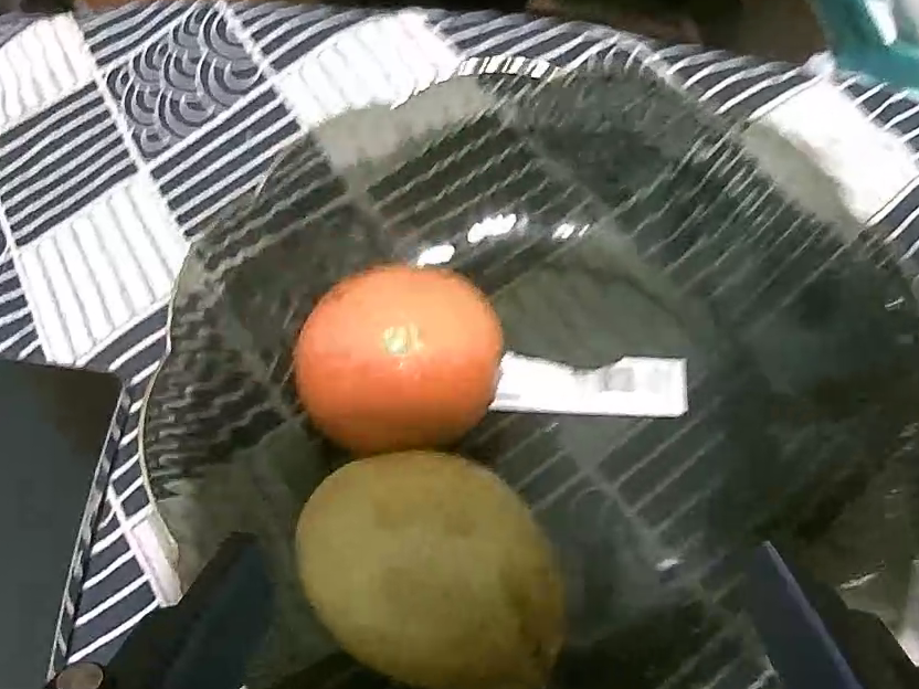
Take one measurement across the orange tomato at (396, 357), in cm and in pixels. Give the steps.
Actual size ≈ 5.9 cm
Endpoints: (290, 369), (502, 346)
Apparent size = √((502 − 290)² + (369 − 346)²) = 213 px
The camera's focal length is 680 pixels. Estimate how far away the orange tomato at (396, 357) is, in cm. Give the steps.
Distance from the camera = focal length × actual size / apparent size = 680 × 5.9 / 213 = 18.8 cm
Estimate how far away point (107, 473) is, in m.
0.212
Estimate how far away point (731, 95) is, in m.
0.286
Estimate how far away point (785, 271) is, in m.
0.233
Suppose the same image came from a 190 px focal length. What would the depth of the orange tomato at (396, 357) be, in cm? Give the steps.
Distance from the camera = focal length × actual size / apparent size = 190 × 5.9 / 213 = 5.3 cm
